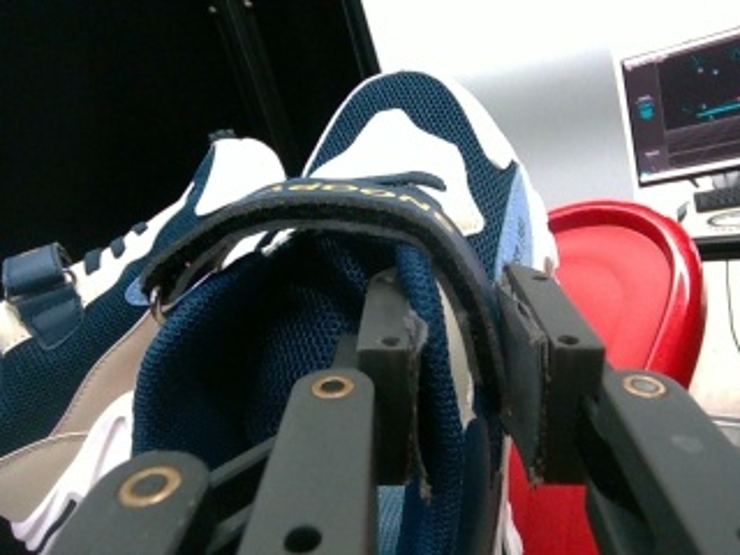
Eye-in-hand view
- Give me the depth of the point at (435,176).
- I'd say 5.2 inches.
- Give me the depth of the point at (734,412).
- Close to 59.5 inches.
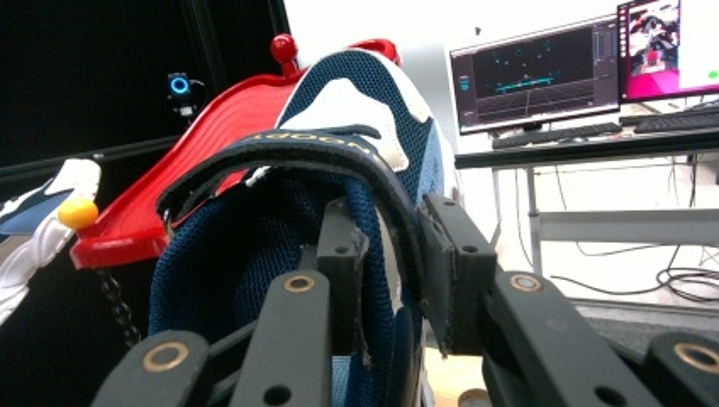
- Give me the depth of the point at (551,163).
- I'd say 38.9 inches.
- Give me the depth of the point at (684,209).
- Close to 54.8 inches.
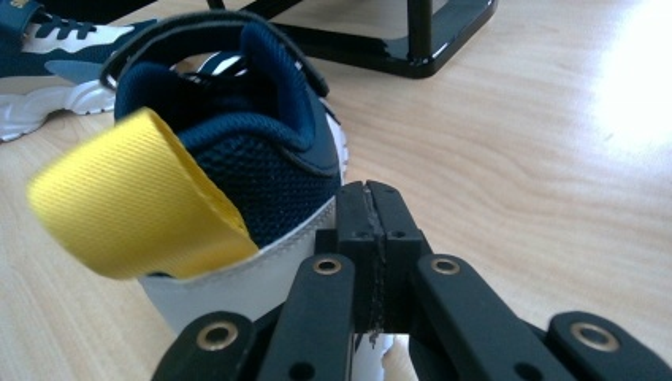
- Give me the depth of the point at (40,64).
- I'd say 11.2 inches.
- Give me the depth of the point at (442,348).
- Close to 2.4 inches.
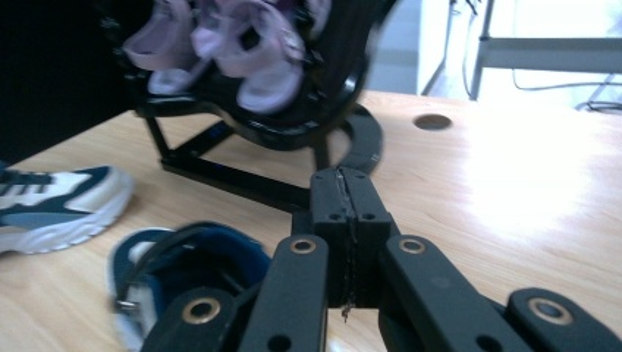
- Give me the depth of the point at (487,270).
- I'd say 9.6 inches.
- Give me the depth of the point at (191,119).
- Close to 21.6 inches.
